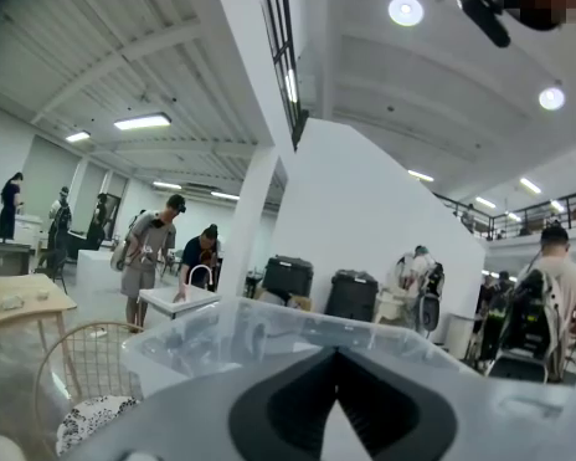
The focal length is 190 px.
Question: What is the depth value of point 478,164 (cm)?
Answer: about 485 centimetres

Question: checking depth order, point 235,124 or point 400,153 nearer the camera?
Answer: point 235,124

Question: What's the z-distance of point 423,153 from the camera (cm)?
Answer: about 597 centimetres

